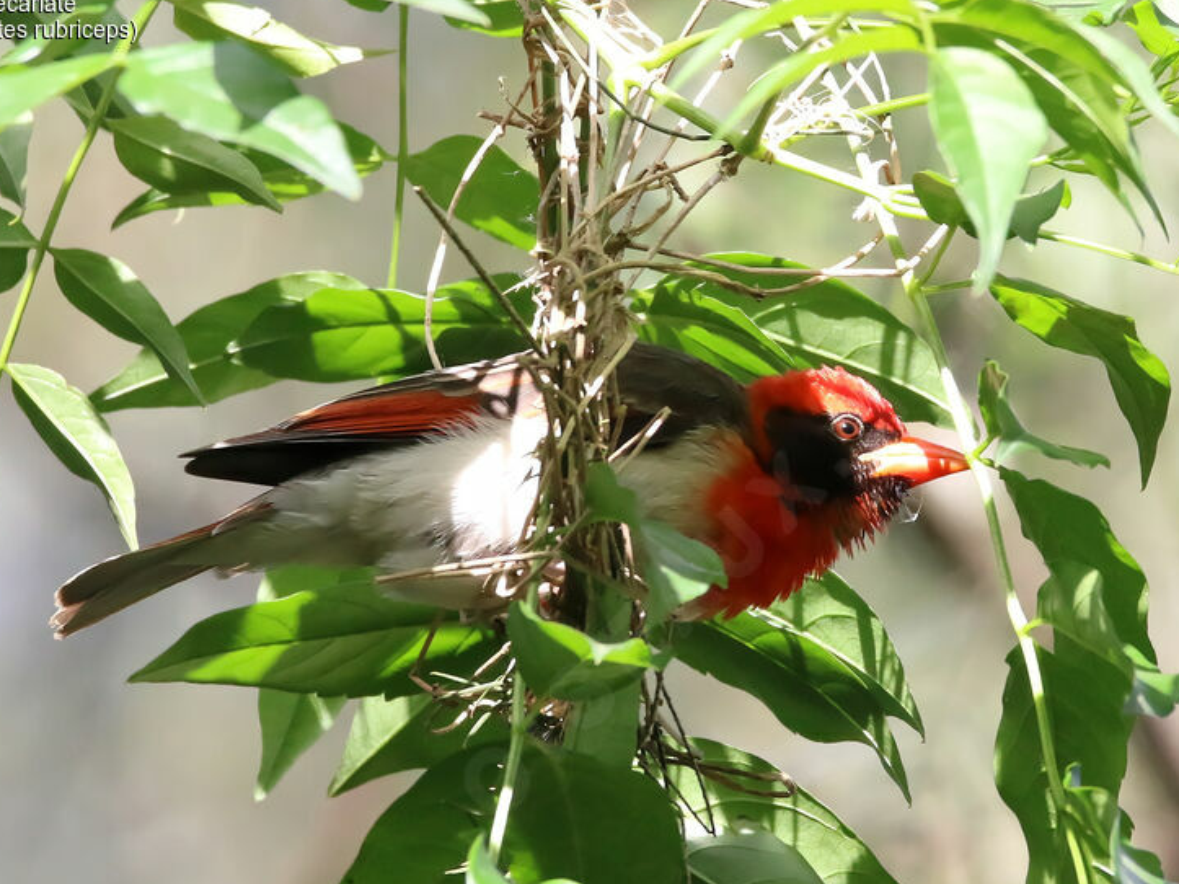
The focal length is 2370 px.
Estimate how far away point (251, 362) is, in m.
0.34
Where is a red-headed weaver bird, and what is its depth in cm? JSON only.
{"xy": [486, 478], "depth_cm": 38.3}
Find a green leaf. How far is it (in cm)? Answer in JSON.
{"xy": [320, 643], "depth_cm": 31.1}
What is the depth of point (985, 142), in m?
0.24
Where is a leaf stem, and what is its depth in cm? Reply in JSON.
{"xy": [989, 506], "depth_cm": 30.0}
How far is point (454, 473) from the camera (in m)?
0.39
